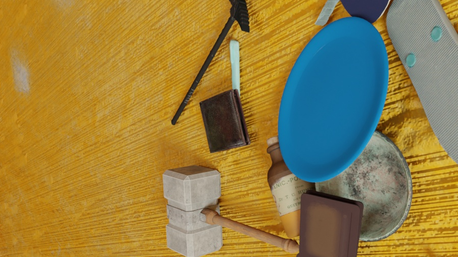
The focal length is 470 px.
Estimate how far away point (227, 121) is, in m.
0.81
